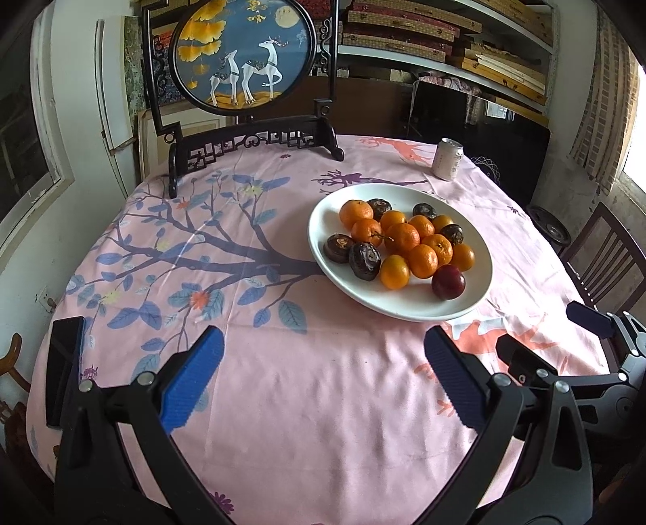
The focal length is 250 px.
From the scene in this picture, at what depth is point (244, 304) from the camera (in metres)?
0.261

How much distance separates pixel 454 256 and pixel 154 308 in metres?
0.383

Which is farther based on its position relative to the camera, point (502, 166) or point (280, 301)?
point (502, 166)

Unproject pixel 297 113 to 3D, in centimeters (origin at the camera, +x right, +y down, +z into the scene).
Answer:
(-12.6, -70.6, 108.4)

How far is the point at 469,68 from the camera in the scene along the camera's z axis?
833 millimetres

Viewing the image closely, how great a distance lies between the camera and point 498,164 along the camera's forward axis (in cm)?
108.6

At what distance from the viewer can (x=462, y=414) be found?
0.220 ft

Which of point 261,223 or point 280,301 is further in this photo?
point 261,223

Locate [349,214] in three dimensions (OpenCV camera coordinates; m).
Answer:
(0.035, -0.055, 0.327)

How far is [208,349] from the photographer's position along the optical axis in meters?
0.098

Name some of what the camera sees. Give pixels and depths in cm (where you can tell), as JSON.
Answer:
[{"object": "white plate", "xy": [480, 282], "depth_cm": 26.8}, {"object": "black-framed round deer screen", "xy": [242, 53], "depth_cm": 35.1}, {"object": "dark phone", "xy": [62, 371]}, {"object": "pale drink can", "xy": [447, 159], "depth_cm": 47.8}]

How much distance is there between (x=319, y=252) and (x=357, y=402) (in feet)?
0.552

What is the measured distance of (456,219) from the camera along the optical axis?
354 mm

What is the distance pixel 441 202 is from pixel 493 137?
1.114 metres

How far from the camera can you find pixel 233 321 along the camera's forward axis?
0.245 metres

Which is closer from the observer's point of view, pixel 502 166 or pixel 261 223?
pixel 261 223

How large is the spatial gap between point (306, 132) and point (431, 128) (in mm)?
843

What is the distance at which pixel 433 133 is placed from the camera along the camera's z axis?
105.6 cm
